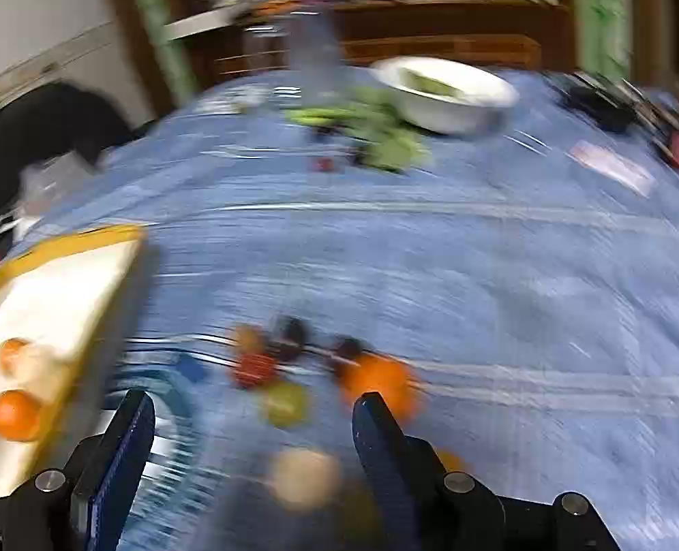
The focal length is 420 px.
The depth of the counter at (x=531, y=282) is 10.3 inches.
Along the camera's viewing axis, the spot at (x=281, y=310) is 10.7 inches out.
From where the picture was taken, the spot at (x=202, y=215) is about 14.5 inches away.
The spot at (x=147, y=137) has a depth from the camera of 22.9 inches.
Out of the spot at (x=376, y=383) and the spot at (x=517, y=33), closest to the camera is the spot at (x=376, y=383).
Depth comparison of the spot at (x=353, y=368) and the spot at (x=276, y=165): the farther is the spot at (x=276, y=165).
